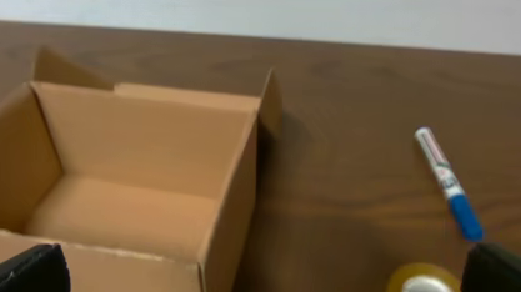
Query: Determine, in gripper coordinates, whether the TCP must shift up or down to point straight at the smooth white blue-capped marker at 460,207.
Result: down
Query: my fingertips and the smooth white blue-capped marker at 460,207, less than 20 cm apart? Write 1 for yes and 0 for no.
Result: 0
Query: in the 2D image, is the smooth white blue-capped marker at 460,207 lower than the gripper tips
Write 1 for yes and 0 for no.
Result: 0
